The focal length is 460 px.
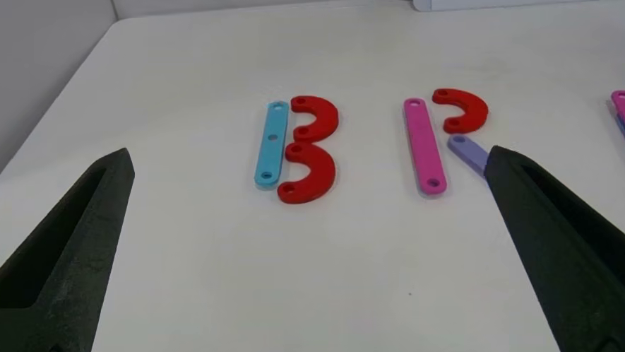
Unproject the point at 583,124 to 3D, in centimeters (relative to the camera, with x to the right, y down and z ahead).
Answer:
(22.7, -4.3, 39.9)

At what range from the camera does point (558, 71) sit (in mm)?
463

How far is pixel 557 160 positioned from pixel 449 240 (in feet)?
0.41

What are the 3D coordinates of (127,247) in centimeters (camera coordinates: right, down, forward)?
(-13.7, 5.3, 32.7)

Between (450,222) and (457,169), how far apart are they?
0.190ft

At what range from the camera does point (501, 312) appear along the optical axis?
0.27 metres

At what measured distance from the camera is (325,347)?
26.2 cm

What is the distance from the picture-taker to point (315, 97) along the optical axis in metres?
0.45

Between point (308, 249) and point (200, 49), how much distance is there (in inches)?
14.00

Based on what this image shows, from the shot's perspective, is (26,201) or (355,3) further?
(355,3)

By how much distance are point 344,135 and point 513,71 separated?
195 mm

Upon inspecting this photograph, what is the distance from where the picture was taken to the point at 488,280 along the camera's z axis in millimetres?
290

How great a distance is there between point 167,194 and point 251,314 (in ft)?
0.45

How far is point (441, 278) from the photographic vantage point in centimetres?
29.3

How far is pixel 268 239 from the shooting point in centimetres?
32.4

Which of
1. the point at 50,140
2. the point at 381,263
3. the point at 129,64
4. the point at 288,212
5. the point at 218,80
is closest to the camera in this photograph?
the point at 381,263

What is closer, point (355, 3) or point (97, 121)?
point (97, 121)

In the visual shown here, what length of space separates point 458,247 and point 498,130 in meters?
0.14

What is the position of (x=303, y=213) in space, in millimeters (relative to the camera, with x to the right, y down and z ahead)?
(-7, 28, 342)

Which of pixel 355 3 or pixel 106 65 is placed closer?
pixel 106 65

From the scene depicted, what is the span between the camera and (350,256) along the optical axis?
0.31 meters

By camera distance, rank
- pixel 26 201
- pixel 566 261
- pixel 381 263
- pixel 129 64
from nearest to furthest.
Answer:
pixel 566 261 < pixel 381 263 < pixel 26 201 < pixel 129 64

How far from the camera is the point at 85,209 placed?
0.307 feet
